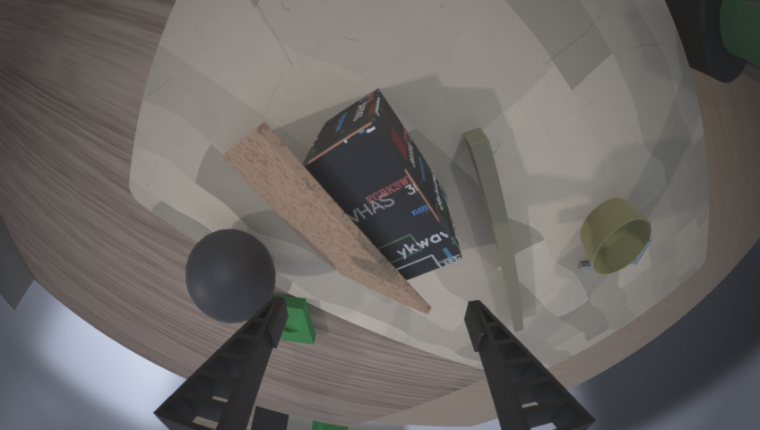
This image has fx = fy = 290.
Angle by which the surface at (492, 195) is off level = 0°
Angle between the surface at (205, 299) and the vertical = 68°
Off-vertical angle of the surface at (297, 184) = 51°
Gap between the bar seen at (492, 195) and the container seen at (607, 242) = 5.9 cm
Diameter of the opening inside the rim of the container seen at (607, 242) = 5.7 cm
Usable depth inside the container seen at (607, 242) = 2.4 cm
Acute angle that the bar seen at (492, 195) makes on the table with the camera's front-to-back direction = 28°
